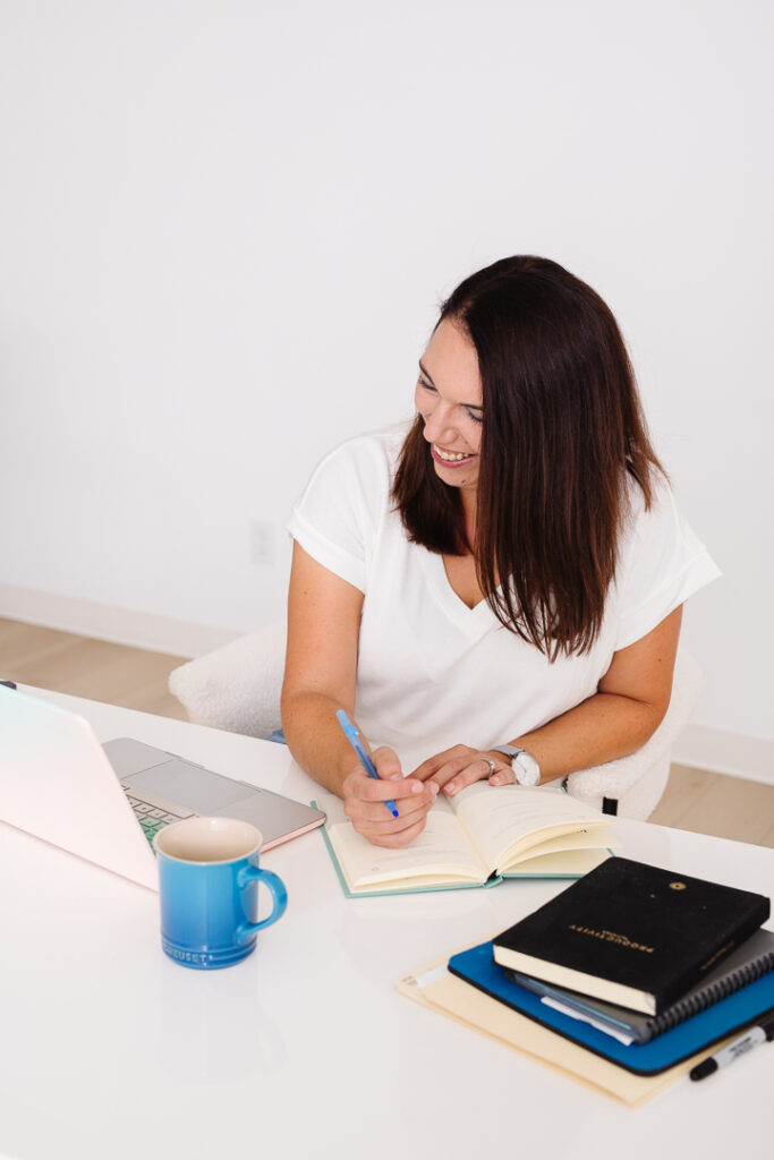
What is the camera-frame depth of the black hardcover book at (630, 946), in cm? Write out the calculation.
Edge pixels: (493, 955), (769, 899)
Physical span across the line of sight ≈ 21.6 cm
Span in pixels = √((769 − 493)² + (955 − 899)²) = 282 px
Focal length ≈ 1190 px
Distance = focal length × physical span ÷ span in pixels = 1190 × 21.6 ÷ 282 = 91.1 cm
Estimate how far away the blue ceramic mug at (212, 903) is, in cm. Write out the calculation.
Edge pixels: (220, 817), (220, 968)
Physical span across the line of sight ≈ 11.7 cm
Span in pixels = 968 − 817 = 151 px
Distance = focal length × physical span ÷ span in pixels = 1190 × 11.7 ÷ 151 = 92.2 cm
